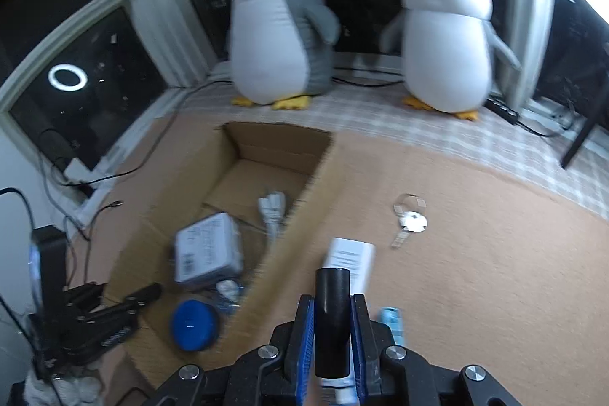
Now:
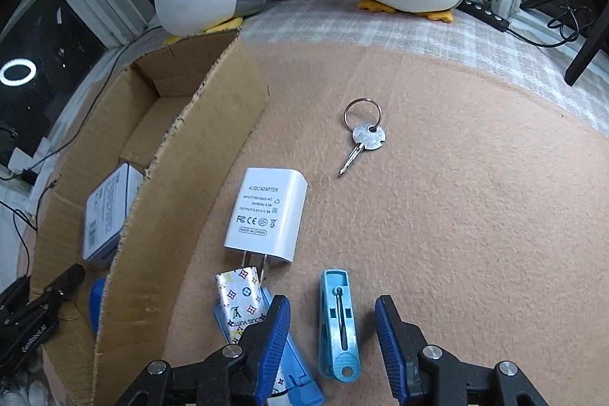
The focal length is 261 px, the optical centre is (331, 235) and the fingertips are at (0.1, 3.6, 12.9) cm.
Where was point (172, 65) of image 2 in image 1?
[262, 138]
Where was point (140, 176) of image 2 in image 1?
[236, 226]
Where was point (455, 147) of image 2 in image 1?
[468, 231]
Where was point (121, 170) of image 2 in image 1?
[220, 217]
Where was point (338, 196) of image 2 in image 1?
[391, 261]
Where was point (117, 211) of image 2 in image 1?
[219, 250]
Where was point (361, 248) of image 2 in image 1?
[406, 296]
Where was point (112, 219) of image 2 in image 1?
[214, 256]
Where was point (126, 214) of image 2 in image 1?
[229, 255]
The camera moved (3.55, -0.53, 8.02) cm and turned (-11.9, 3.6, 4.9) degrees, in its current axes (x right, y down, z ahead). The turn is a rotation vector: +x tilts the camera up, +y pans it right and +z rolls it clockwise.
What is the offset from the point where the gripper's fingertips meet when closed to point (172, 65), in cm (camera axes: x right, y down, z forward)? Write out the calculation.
In image 1: (262, 138)
Lens distortion: too large to triangulate
Depth by eye: about 16.1 cm
Right of the camera: about -14.1 cm
Down from the camera: about -15.1 cm
Offset = (right, down, depth) - fingertips = (-14.1, -15.1, 16.1) - (0.1, 3.6, 12.9) = (-14.2, -18.7, 3.2) cm
Would closing now pinch that exact spot? no
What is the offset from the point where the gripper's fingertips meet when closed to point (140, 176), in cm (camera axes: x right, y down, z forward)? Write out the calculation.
In image 1: (236, 226)
Lens distortion: too large to triangulate
Depth by eye: about 16.6 cm
Right of the camera: about -15.5 cm
Down from the camera: about -4.8 cm
Offset = (right, down, depth) - fingertips = (-15.5, -4.8, 16.6) - (0.1, 3.6, 12.9) = (-15.6, -8.4, 3.7) cm
Would closing now pinch that exact spot? no
